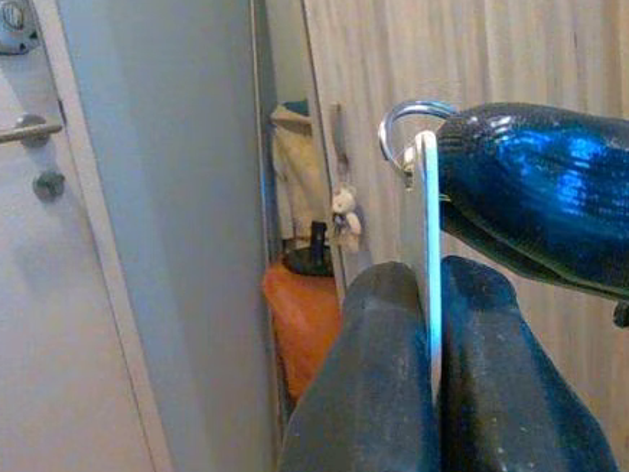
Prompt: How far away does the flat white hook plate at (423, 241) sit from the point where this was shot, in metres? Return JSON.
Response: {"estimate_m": 0.084}

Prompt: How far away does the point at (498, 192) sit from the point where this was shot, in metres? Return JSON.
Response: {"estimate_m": 0.090}

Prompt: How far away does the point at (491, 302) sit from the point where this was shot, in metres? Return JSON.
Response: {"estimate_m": 0.081}

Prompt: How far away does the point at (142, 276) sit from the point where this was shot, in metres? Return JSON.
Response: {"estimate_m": 1.023}

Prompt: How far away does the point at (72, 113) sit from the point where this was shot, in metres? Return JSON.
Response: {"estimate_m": 0.932}

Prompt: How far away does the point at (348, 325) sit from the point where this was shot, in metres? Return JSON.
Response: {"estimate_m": 0.078}

